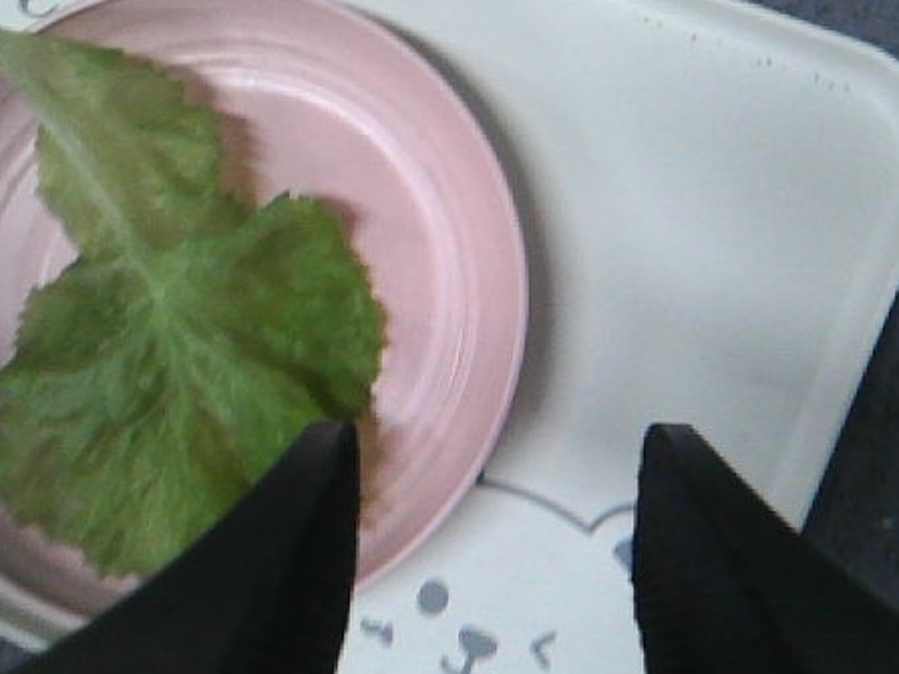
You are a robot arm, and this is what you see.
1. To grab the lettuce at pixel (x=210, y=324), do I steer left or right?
The lettuce at pixel (x=210, y=324)? left.
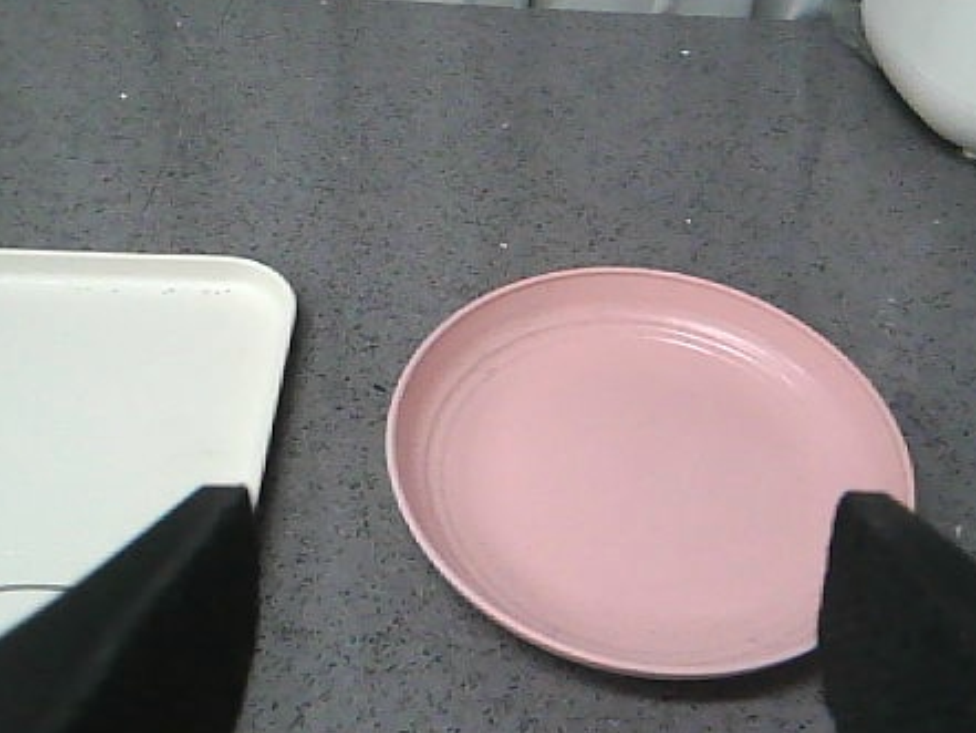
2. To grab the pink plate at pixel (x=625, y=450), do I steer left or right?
The pink plate at pixel (x=625, y=450)? right.
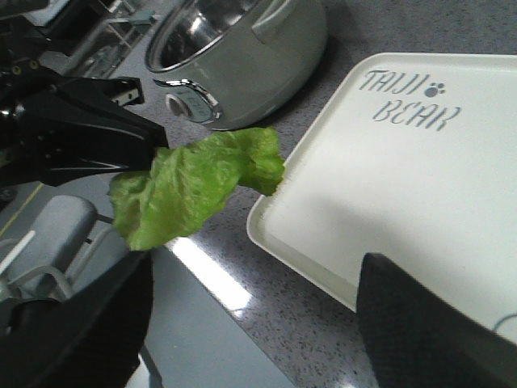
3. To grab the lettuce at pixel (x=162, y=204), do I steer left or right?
The lettuce at pixel (x=162, y=204)? left.
